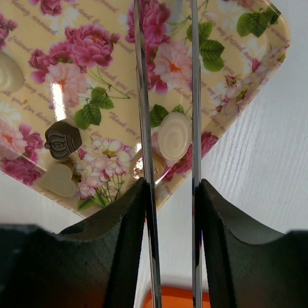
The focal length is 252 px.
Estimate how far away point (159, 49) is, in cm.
17.8
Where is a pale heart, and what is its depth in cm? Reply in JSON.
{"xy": [57, 179], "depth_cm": 19.9}
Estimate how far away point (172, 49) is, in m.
0.178
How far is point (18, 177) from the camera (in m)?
0.197
